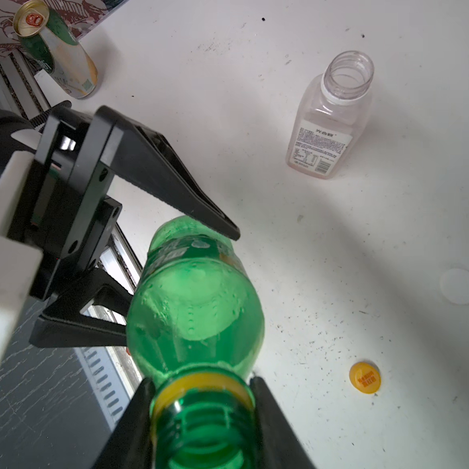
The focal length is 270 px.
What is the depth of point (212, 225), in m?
0.14
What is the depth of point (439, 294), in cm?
31.9
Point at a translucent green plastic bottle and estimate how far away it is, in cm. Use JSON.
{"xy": [194, 318], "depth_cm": 9.9}
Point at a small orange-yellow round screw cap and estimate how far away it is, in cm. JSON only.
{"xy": [363, 374], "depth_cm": 30.9}
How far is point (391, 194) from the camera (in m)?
0.35
